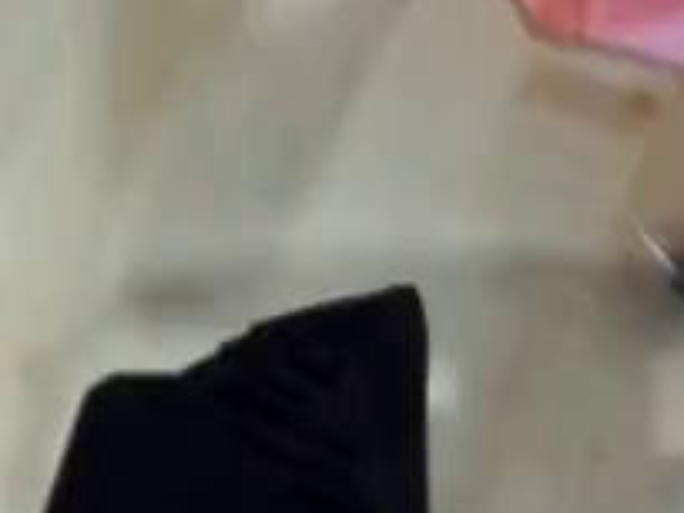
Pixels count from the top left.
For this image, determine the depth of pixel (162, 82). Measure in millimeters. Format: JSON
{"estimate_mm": 397}
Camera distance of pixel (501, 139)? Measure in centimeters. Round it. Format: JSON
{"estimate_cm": 39}
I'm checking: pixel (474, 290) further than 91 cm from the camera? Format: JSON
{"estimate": false}
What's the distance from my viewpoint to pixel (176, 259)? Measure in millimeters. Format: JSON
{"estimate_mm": 388}
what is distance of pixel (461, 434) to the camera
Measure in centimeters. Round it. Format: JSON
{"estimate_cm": 37}
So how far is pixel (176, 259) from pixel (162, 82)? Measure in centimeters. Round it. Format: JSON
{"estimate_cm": 6}
